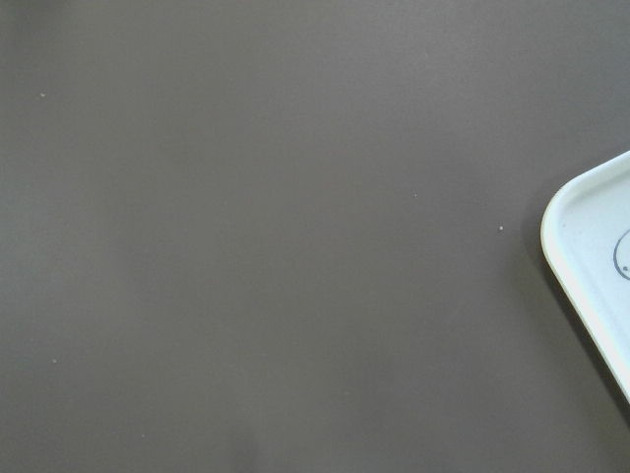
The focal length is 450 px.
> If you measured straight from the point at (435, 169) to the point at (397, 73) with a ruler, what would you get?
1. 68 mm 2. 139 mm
1. 68 mm
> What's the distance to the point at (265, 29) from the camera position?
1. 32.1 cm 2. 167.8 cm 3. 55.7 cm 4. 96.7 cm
1. 32.1 cm
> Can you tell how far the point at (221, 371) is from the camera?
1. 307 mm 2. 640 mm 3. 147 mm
1. 307 mm
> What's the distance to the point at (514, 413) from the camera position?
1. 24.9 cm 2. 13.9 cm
1. 24.9 cm
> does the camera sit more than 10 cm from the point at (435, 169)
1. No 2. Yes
2. Yes
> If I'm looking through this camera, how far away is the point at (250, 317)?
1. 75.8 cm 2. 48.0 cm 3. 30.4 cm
3. 30.4 cm
